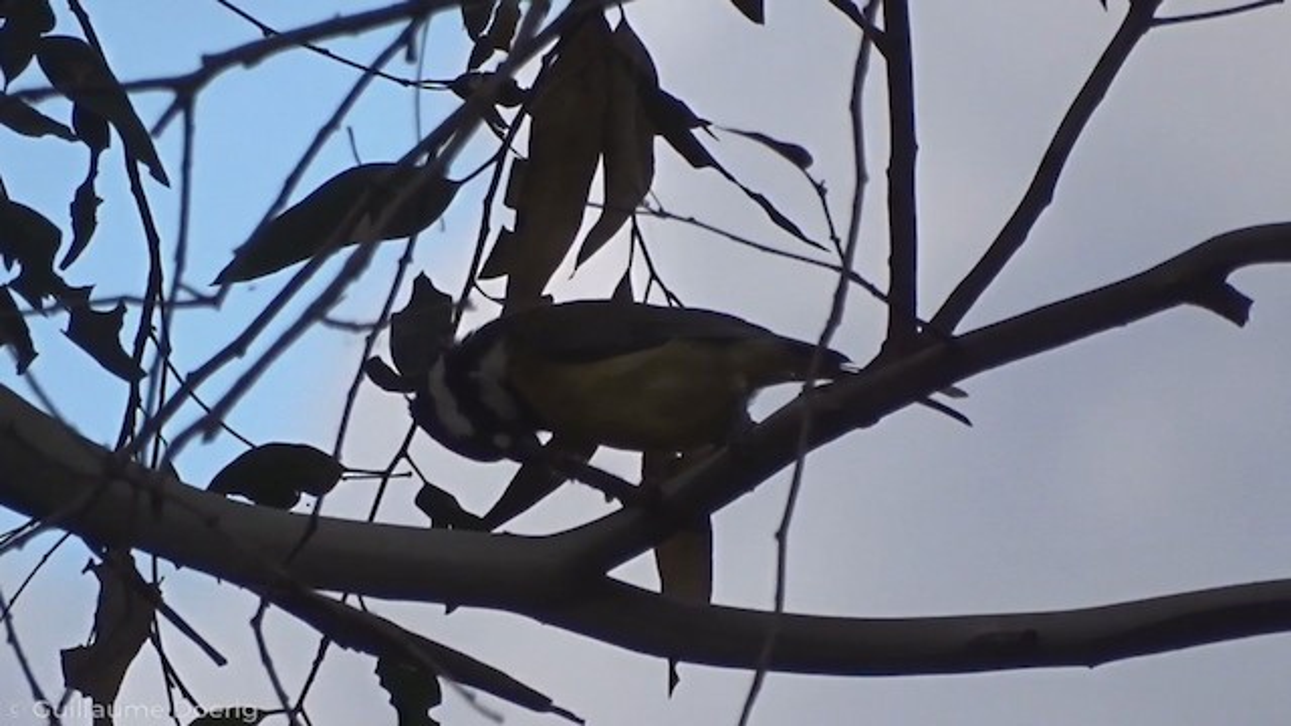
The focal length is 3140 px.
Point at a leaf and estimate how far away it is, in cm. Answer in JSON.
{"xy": [559, 158], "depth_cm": 83.4}
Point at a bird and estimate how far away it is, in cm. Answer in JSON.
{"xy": [606, 378], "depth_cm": 88.1}
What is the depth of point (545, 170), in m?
0.832
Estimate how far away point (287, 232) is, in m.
0.784
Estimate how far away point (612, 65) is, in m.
0.836
